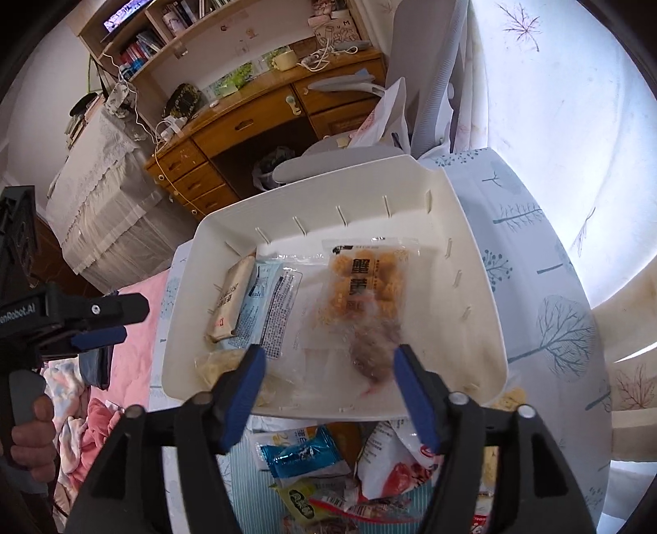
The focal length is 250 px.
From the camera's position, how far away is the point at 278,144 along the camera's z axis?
1.353 meters

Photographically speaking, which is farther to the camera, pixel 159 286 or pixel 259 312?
pixel 159 286

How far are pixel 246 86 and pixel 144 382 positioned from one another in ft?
4.320

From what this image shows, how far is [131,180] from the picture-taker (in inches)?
36.77

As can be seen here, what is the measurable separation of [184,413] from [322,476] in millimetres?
182

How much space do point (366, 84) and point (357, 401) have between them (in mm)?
912

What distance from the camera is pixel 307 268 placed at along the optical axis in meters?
0.292

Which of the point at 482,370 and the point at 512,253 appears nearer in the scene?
the point at 482,370

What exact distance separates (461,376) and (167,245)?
1556 millimetres

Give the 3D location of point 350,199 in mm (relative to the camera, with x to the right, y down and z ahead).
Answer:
(26, -103, 297)

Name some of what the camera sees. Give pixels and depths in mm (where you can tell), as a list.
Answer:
- white plastic bin [472,312]: 194 mm
- wooden desk [263,123]: 842 mm
- light blue packet [263,296]: 284 mm
- beige cracker pack [232,296]: 289 mm
- blurred brownish clear-wrapped snack [376,353]
- pale fluffy snack [218,366]: 246 mm

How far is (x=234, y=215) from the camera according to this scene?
1.043ft

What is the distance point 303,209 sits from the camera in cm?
31.4

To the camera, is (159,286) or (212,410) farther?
(159,286)

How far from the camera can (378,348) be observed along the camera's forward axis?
0.223 metres

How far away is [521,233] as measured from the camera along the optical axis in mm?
243

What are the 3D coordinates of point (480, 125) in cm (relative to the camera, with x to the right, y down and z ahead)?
(28.1, -29.3, 33.7)

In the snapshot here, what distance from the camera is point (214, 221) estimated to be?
1.061ft
